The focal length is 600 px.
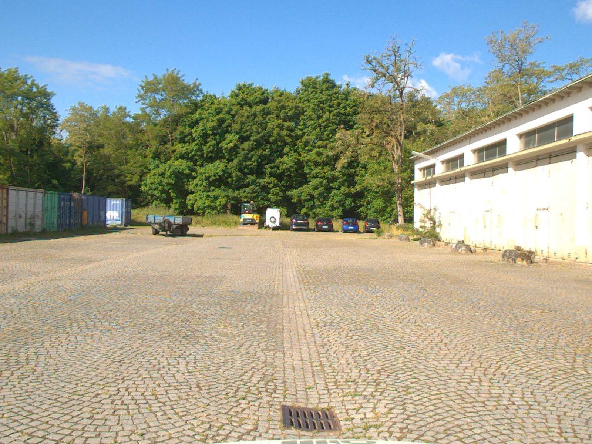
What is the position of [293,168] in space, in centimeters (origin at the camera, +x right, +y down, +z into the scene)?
(-27, -653, 7622)

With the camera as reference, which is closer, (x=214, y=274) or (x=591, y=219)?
(x=214, y=274)

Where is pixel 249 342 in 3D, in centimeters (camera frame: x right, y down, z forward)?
(-59, 144, 754)

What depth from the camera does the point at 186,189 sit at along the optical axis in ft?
238

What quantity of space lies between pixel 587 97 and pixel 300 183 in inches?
2284

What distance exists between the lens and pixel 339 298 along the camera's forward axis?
1149 cm

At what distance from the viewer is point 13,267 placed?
53.0 ft

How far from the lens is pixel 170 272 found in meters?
15.6

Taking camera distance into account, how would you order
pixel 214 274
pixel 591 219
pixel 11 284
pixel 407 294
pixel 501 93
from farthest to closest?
pixel 501 93 > pixel 591 219 > pixel 214 274 > pixel 11 284 > pixel 407 294

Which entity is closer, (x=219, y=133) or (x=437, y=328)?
(x=437, y=328)

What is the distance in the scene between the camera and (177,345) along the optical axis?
7.12 metres

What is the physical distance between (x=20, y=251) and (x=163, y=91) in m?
54.2

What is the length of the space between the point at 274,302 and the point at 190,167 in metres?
63.3

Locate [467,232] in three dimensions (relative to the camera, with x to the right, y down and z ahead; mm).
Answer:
(9043, 507, 31411)

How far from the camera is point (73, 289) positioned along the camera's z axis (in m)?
11.8

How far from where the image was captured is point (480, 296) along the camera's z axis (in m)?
11.4

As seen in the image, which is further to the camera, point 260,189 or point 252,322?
point 260,189

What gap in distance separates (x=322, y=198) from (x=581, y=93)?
57056mm

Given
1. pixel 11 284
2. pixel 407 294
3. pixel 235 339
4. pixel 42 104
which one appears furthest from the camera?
pixel 42 104

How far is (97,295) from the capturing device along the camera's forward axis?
35.5ft

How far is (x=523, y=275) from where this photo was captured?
604 inches

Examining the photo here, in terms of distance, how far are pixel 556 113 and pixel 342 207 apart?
5133cm

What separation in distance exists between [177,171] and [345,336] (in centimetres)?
6588
